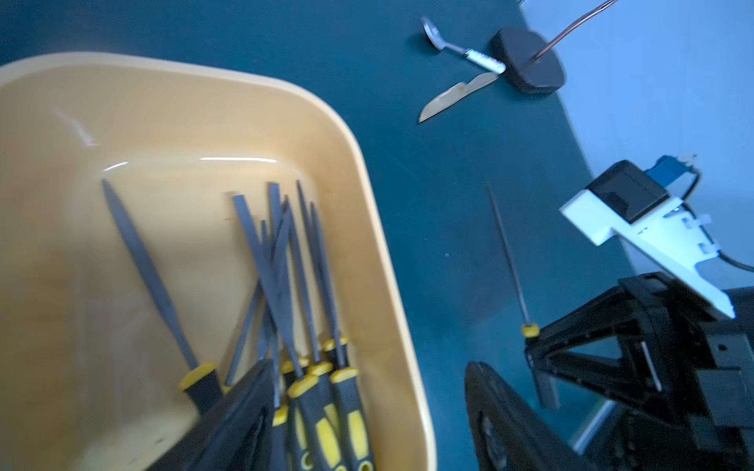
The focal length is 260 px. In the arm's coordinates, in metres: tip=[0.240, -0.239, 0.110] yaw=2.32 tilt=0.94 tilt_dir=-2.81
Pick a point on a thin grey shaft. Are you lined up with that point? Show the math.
Thin grey shaft: pixel (509, 256)
Going straight down, the gripper lands at: (304, 360)
Offset right in the image: about 0.239 m
Offset up in the image: about 0.097 m
Image right, in the arm's axes = (cos(yaw), sin(yaw)) = (cos(2.32), sin(2.32)) = (-0.681, 0.732)
Image up, in the arm's axes = (-sin(yaw), cos(yaw)) = (-0.732, -0.681)
Move = offset right * image right + offset up * image up = 0.239 * (-0.681, 0.732) + 0.097 * (-0.732, -0.681) = (-0.234, 0.109) m
New position = tip + move = (0.240, -0.239) + (-0.234, 0.109) = (0.006, -0.130) m
Distance to move = sqrt((-0.234)^2 + 0.109^2) = 0.258 m
Lined up (within 0.02 m)? 0.258 >= 0.02, so no
